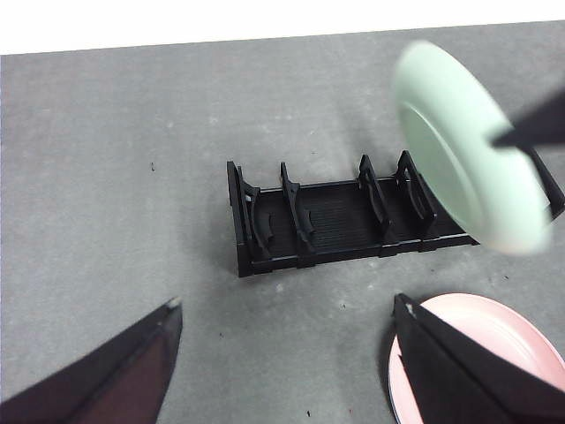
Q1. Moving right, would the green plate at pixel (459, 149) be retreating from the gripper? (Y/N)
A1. Y

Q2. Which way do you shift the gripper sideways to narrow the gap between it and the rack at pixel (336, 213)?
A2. Right

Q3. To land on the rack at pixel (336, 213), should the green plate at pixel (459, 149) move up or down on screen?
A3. Down

